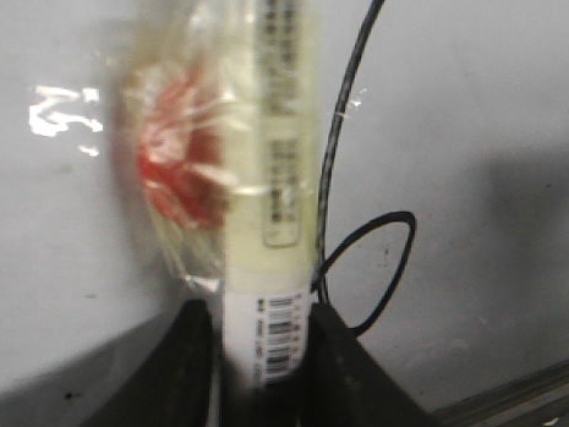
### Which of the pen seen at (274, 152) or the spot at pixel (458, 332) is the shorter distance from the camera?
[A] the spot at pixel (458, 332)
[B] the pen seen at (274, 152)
[B]

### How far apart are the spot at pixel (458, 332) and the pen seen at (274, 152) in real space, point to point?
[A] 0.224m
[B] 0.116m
[B]

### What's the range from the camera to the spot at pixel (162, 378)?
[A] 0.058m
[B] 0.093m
[B]

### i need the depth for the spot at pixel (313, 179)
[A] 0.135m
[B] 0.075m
[A]

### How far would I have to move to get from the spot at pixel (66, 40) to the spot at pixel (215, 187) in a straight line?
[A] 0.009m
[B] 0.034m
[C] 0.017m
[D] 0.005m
[B]

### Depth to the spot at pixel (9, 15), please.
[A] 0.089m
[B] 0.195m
[A]

